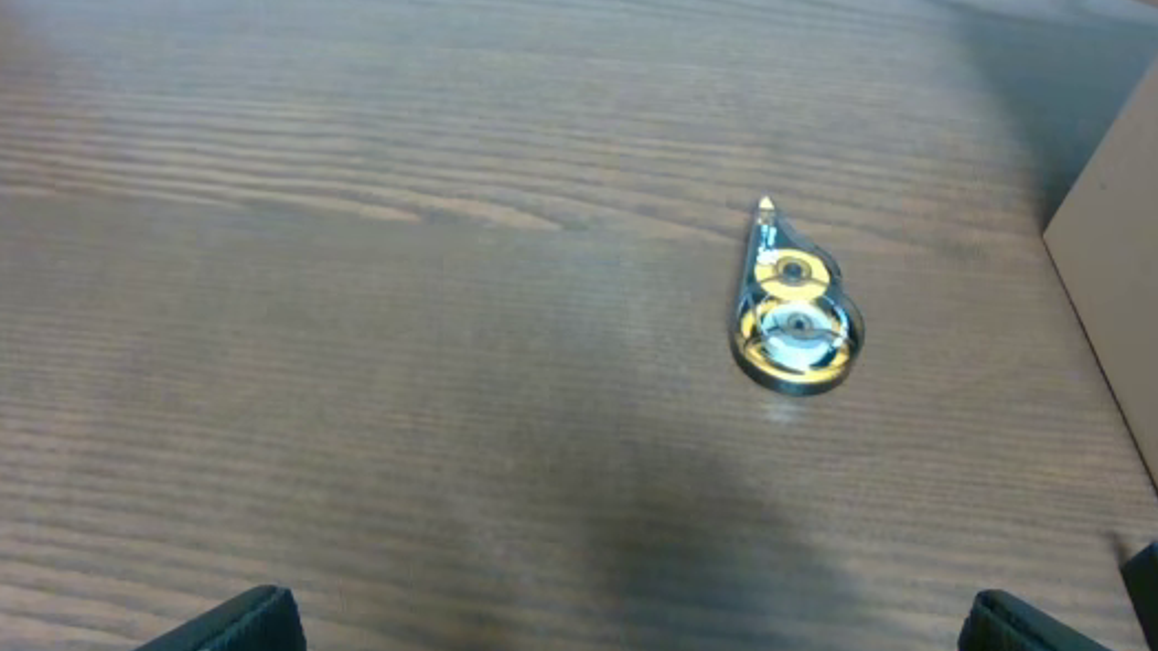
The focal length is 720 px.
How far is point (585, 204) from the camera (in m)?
0.314
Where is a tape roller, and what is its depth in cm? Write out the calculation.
Pixel: (799, 327)
Opposite edges: (739, 287), (857, 312)
Size in pixels = sqrt((857 - 739)^2 + (312 - 287)^2) = 121 px
True size: about 4.5 cm
Distance = focal length * true size / size in pixels = 720 * 4.5 / 121 = 26.8 cm
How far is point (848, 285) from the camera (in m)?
0.289
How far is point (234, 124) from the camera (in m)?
0.341
